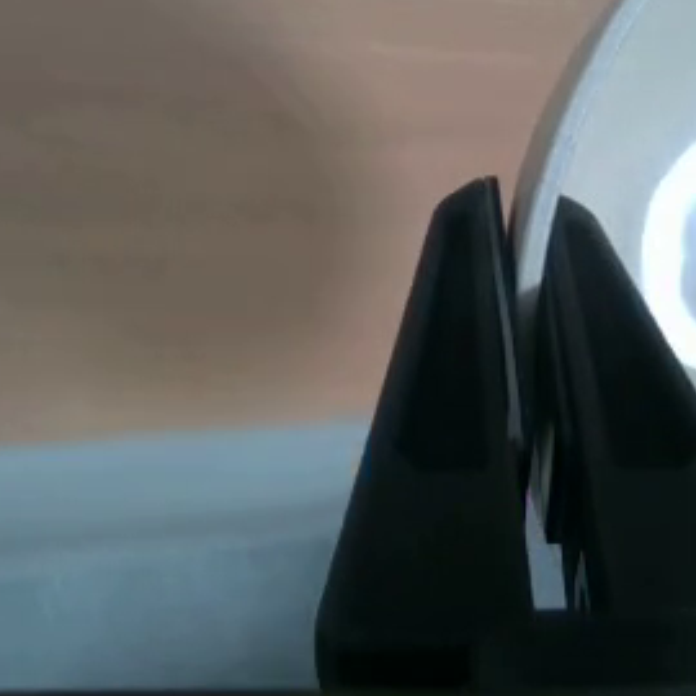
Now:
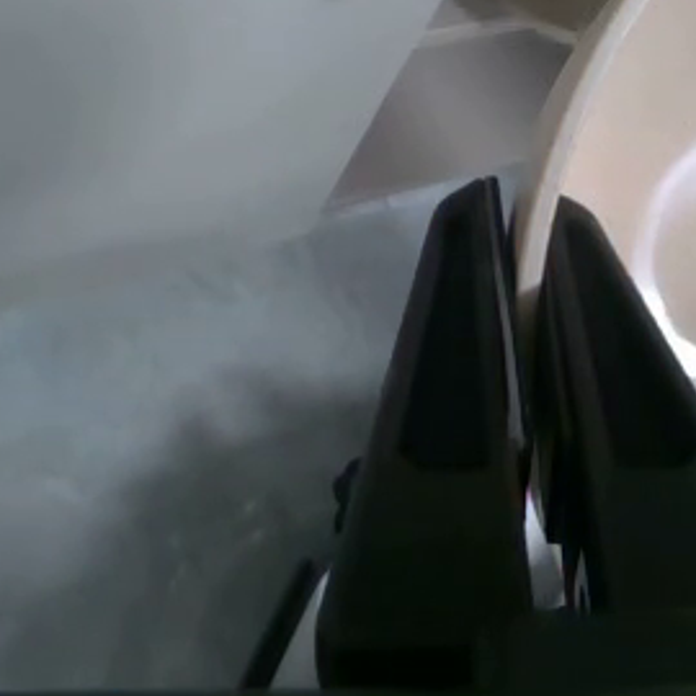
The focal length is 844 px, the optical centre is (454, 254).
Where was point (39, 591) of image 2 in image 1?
out of view
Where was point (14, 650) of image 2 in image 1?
out of view
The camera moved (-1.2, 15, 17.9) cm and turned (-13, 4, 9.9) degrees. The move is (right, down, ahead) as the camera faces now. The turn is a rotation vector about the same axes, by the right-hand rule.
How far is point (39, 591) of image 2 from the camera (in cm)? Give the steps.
In image 1: out of view, so can't triangulate
Depth ≈ 70.3 cm
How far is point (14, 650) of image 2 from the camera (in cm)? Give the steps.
In image 1: out of view, so can't triangulate
Depth ≈ 68.9 cm
